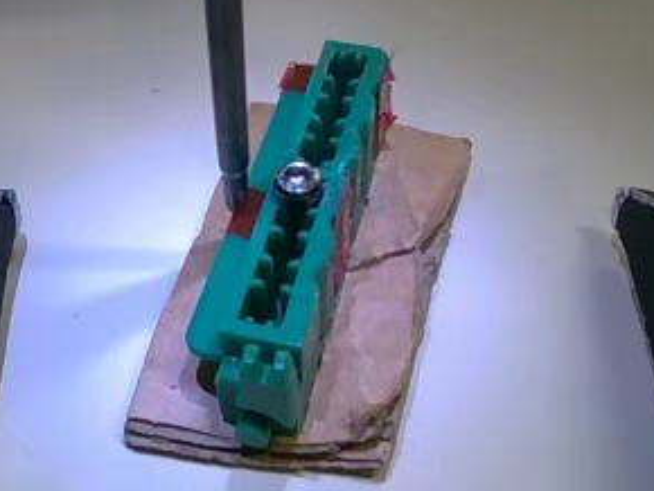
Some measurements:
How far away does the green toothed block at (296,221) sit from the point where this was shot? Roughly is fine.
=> Roughly 95 mm
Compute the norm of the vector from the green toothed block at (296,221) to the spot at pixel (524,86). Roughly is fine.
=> Roughly 52 mm
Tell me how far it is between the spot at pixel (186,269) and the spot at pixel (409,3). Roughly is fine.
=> Roughly 62 mm
